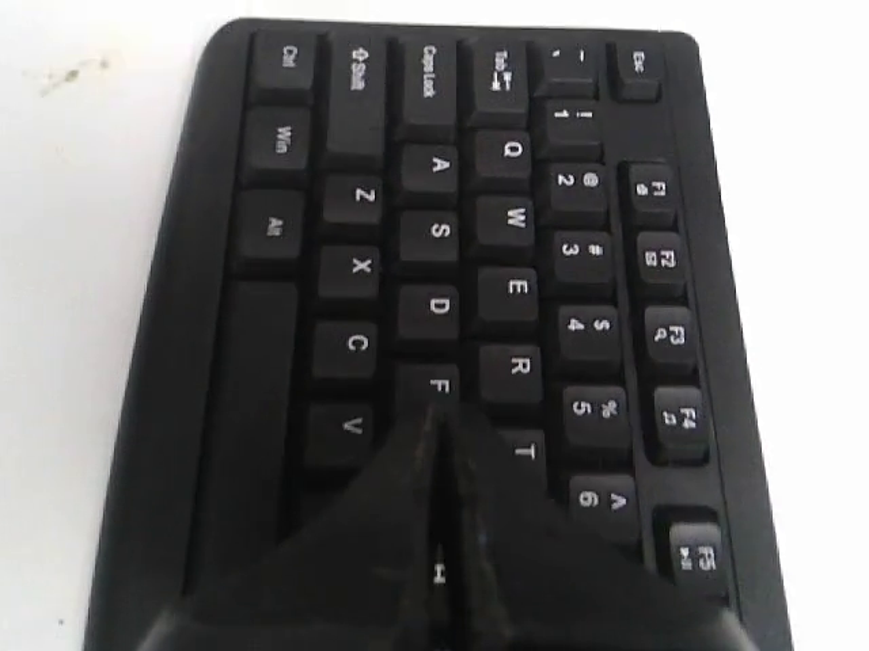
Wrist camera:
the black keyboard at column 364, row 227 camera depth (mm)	165
